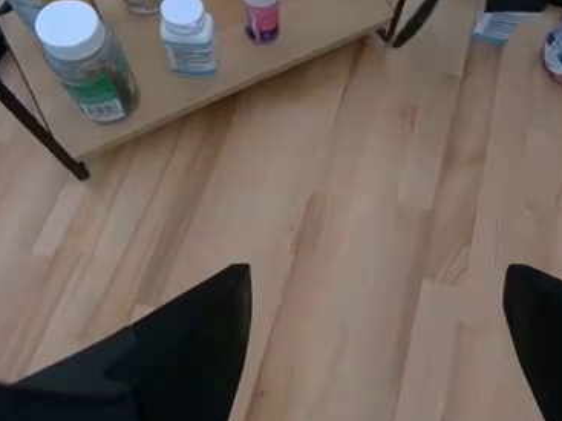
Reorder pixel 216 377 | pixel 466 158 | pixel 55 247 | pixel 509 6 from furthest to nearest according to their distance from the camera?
1. pixel 466 158
2. pixel 55 247
3. pixel 509 6
4. pixel 216 377

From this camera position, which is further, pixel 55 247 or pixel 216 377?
pixel 55 247

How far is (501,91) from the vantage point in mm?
603

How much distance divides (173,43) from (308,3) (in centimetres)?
18.3

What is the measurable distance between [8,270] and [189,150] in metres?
0.21

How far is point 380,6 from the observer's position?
58.5 cm

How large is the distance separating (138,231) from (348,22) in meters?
0.34

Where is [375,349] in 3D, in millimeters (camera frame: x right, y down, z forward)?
(97, 141, 495)

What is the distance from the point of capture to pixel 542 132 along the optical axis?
58.4 cm

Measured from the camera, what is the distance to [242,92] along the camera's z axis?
0.59m

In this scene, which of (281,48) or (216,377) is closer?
(216,377)

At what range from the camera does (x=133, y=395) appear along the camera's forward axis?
6.0cm

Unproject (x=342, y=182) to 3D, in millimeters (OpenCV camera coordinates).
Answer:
(70, -31, 557)

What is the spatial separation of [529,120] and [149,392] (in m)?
0.64

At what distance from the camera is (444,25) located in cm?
63.6

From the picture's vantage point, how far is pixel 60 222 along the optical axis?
0.54m

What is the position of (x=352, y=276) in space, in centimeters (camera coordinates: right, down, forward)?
(7.7, 6.9, 52.1)

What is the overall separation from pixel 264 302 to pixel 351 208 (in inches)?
5.46

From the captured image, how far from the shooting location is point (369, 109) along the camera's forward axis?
1.934ft

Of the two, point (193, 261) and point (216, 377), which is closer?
point (216, 377)

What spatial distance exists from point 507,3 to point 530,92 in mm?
172

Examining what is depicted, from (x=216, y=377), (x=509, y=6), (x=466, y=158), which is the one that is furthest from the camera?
(x=466, y=158)

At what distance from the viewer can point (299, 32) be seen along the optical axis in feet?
1.87
